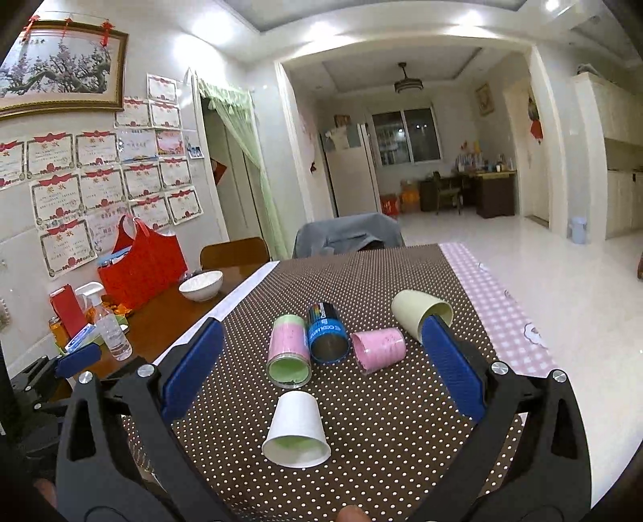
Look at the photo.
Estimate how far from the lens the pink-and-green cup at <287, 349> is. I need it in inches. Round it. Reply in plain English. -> Roughly 14 inches from the viewpoint.
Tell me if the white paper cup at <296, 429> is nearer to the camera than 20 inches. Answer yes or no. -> yes
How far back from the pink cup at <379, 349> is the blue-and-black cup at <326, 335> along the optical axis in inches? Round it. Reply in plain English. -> 2 inches farther.
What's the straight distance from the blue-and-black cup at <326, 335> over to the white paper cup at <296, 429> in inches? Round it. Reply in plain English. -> I get 7 inches.
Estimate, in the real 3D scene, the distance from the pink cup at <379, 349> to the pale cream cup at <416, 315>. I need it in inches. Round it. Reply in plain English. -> Roughly 3 inches.
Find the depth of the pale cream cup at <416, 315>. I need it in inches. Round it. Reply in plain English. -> About 14 inches.
